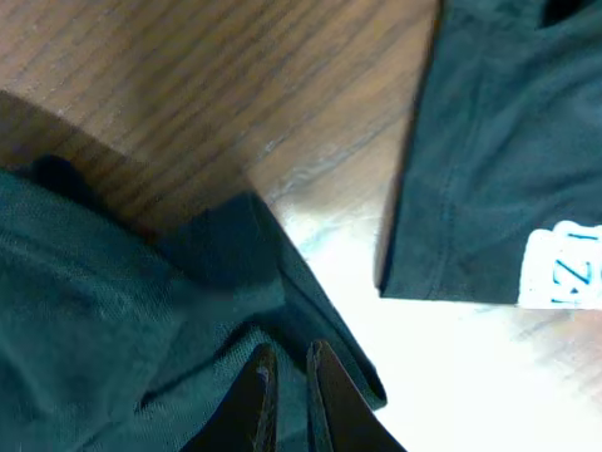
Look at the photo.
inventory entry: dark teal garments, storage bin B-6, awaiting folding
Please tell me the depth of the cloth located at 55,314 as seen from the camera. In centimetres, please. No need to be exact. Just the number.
13
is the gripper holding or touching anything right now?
its dark fingertips are over the dark teal cloth, but it's not clear whether they're touching or gripping it.
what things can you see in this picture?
there's dark teal fabric on the left and right, a white patch with a dark marking, a wood-grain surface and a pair of dark gripper fingers.
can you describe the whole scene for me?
dark teal fabric lies on a brown wood-grain surface, rumpled on the left and flatter on the right, where there's a white patch with a dark marking. two dark gripper fingers reach in from the bottom edge. a bright glare washes out part of the surface toward the lower right.
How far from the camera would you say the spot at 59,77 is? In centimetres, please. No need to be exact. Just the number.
12
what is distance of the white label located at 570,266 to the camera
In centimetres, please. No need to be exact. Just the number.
14
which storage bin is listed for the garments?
bin B-6
